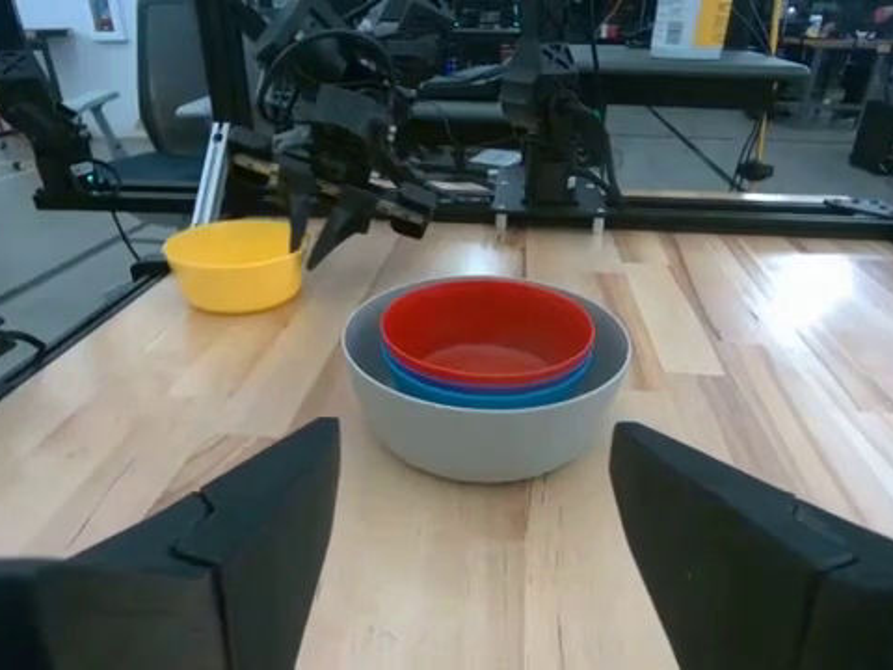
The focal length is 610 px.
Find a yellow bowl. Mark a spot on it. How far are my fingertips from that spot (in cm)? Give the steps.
Where the fingertips would meet: pixel (488, 442), depth ~ 10.9 cm
Yellow bowl: pixel (239, 272), depth ~ 46.2 cm
Ahead = object depth - fingertip depth = 46.2 - 10.9 = 35.3 cm
Right of the fingertips ~ -15.7 cm
Down from the fingertips ~ -7.0 cm
Straight-line distance = sqrt(ahead**2 + right**2 + down**2) = sqrt(35.3**2 + (-15.7)**2 + (-7.0)**2) = 39.3 cm
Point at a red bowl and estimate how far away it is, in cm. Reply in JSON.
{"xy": [475, 332], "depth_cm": 38.5}
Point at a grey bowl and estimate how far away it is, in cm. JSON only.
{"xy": [475, 445], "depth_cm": 28.2}
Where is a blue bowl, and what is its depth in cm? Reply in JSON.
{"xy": [412, 388], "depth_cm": 30.0}
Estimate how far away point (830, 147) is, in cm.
449.5
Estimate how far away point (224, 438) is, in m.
0.349
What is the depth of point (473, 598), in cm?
25.4
